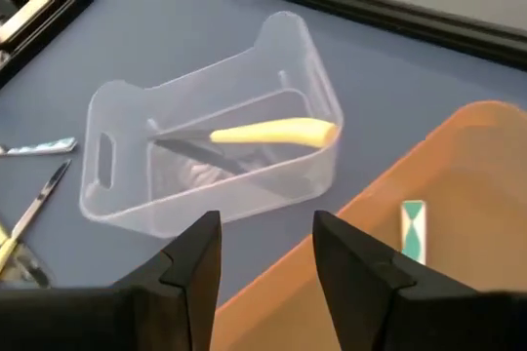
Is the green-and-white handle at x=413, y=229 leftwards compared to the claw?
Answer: No.
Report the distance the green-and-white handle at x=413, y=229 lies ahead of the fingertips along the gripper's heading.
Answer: Close to 9.2 cm.
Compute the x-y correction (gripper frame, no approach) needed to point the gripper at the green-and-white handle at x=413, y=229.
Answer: Move the gripper 10.9 cm right and 5.6 cm down.
